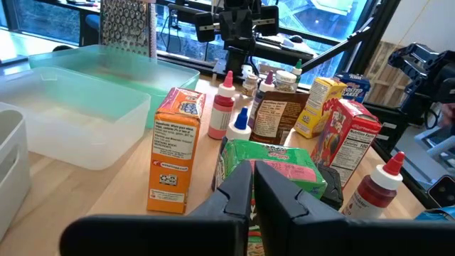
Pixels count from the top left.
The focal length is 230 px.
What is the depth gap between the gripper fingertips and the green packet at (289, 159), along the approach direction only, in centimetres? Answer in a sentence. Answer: For the fingertips to be even with the green packet at (289, 159), the arm must advance 5.7 cm.
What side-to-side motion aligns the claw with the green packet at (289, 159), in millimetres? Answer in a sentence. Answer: To line the gripper up with the green packet at (289, 159), it needs to move 34 mm right.
